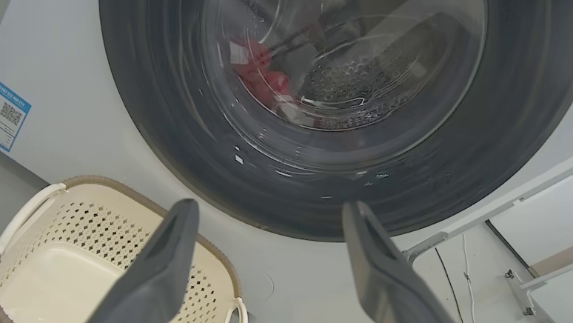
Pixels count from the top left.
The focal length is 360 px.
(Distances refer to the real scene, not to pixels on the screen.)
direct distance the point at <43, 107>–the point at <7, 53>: 6.8 cm.
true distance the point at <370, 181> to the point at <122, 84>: 29.8 cm.
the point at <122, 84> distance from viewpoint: 36.9 cm.
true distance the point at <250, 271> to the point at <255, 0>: 37.4 cm.
